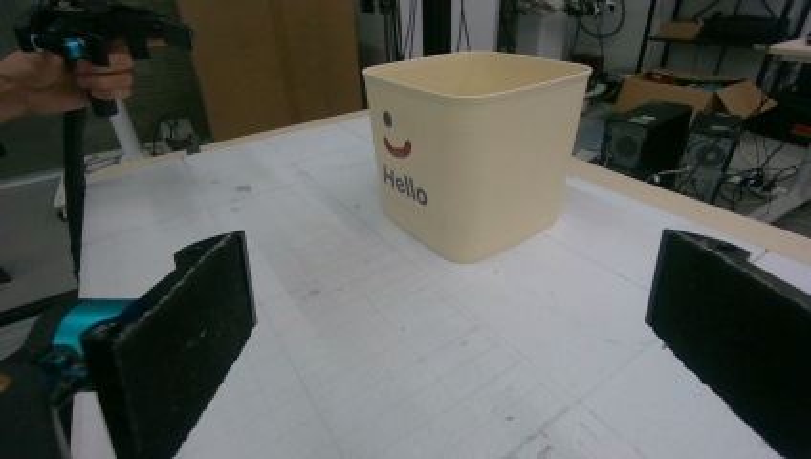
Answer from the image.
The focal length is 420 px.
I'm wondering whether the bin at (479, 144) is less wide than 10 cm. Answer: no
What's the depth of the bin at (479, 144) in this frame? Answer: About 301 mm from the camera.
